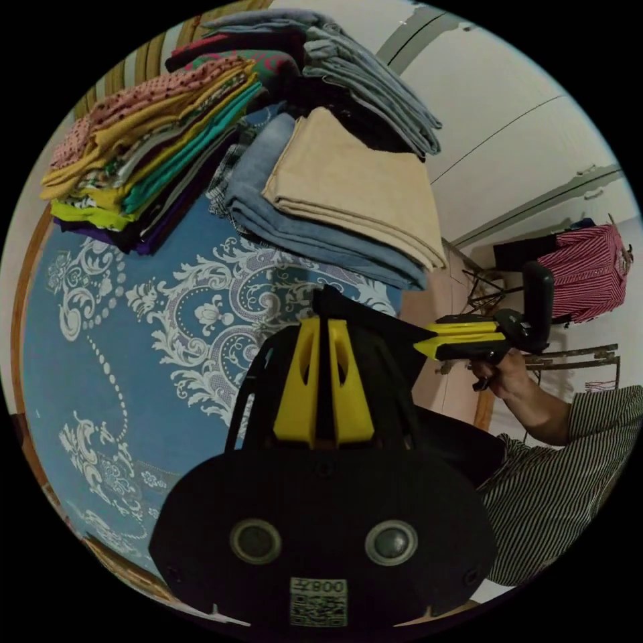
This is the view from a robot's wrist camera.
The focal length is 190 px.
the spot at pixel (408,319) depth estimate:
133.2 cm
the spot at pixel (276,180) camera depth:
24.2 cm
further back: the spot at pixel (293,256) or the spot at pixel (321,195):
the spot at pixel (293,256)
